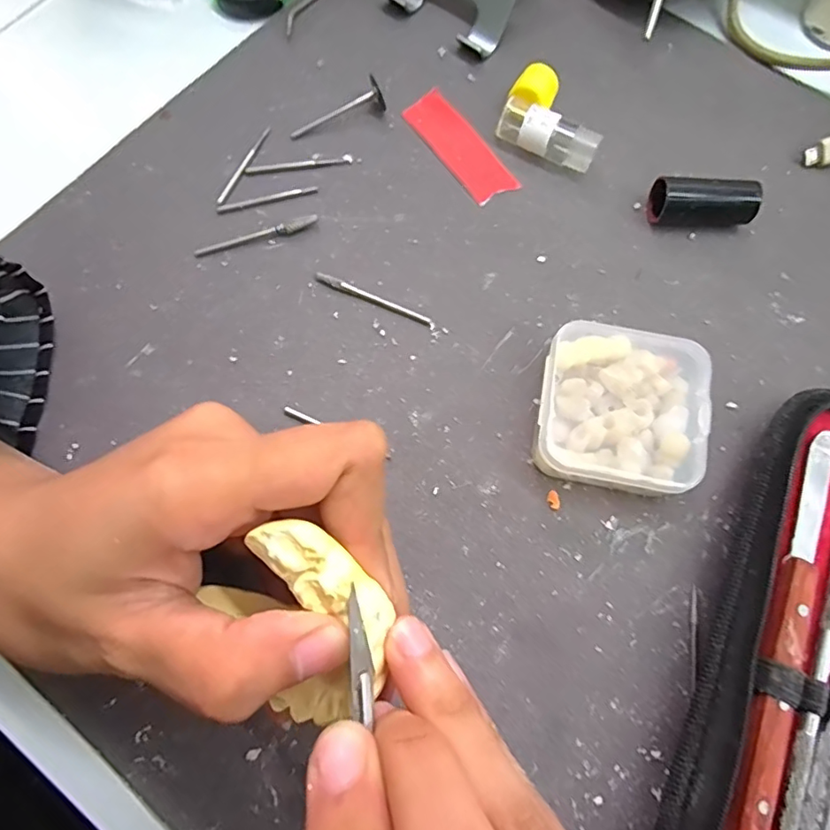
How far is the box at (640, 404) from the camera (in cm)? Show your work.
Opposite edges: (538, 407), (711, 407)
True span ≈ 6.3 cm
Span in pixels = 711 - 538 = 173 px
Focal length ≈ 540 px
Distance from the camera = focal length × true span / span in pixels = 540 × 6.3 / 173 = 19.7 cm
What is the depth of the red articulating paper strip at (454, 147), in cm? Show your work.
Opposite edges: (418, 99), (500, 193)
True span ≈ 5.5 cm
Span in pixels = √((500 - 418)² + (193 - 99)²) = 125 px
Distance from the camera = focal length × true span / span in pixels = 540 × 5.5 / 125 = 23.8 cm
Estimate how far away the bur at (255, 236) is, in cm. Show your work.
Opposite edges: (195, 258), (318, 219)
True span ≈ 5.3 cm
Span in pixels = √((318 - 195)² + (258 - 219)²) = 129 px
Distance from the camera = focal length × true span / span in pixels = 540 × 5.3 / 129 = 22.2 cm
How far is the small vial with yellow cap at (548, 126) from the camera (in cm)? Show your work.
Opposite edges: (508, 95), (602, 138)
True span ≈ 4.5 cm
Span in pixels = √((602 - 508)² + (138 - 95)²) = 103 px
Distance from the camera = focal length × true span / span in pixels = 540 × 4.5 / 103 = 23.6 cm
